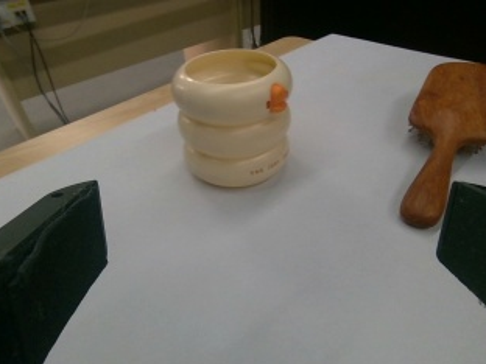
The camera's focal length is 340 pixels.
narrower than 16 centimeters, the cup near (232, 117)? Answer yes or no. yes
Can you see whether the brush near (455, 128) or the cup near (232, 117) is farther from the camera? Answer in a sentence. Measured from the camera, the farther of the brush near (455, 128) and the cup near (232, 117) is the brush.
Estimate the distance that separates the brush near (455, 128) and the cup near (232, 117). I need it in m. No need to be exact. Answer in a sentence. The segment joining the brush near (455, 128) and the cup near (232, 117) has a length of 0.21 meters.
